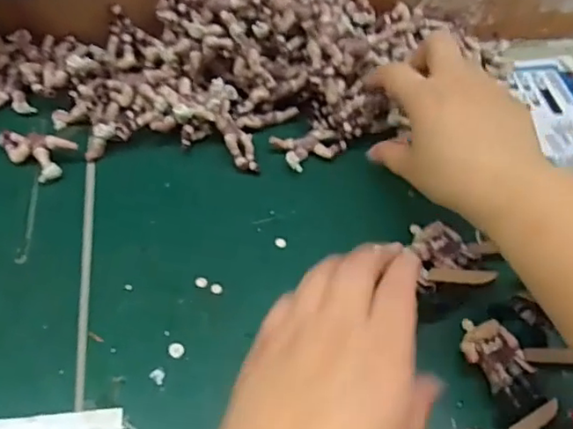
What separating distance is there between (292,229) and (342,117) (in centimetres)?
9.7

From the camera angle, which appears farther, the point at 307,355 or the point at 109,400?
the point at 109,400

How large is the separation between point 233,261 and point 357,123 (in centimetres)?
14.4

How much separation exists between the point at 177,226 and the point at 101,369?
0.357 feet

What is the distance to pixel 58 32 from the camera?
47.4cm

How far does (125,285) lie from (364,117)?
211 mm

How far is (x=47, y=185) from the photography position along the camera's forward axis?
41.8 centimetres

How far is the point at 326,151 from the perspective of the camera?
44.9 centimetres

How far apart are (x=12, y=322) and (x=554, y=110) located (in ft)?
1.477

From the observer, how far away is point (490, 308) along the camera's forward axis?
397mm

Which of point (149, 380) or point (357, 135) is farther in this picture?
point (357, 135)

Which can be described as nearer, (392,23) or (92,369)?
(92,369)

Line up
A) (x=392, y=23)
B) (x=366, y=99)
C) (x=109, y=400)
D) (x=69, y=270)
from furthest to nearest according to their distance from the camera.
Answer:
(x=392, y=23) > (x=366, y=99) > (x=69, y=270) > (x=109, y=400)

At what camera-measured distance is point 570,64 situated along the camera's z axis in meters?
0.552

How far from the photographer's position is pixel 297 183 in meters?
0.440

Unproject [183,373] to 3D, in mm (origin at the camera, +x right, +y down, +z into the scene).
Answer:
(-60, 92, 347)

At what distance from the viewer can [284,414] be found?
0.237 meters

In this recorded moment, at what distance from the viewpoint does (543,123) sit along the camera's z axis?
19.78 inches

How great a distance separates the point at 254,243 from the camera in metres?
0.406

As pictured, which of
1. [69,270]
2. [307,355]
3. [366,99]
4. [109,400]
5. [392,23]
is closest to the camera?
[307,355]

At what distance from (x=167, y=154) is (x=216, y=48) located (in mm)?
88

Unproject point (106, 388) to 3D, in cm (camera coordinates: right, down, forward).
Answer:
(-10.1, 9.7, 33.7)

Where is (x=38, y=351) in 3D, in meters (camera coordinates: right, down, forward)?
(-0.143, 0.079, 0.346)
